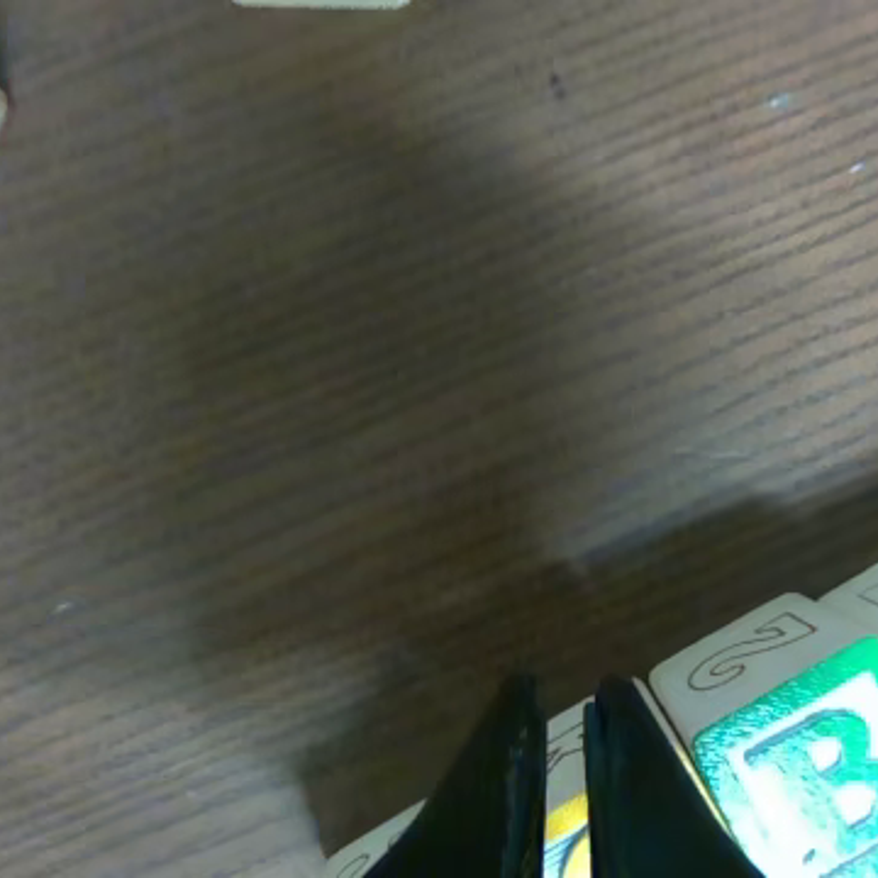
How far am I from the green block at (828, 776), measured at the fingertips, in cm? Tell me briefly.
The green block at (828, 776) lies roughly 4.0 centimetres from the fingertips.
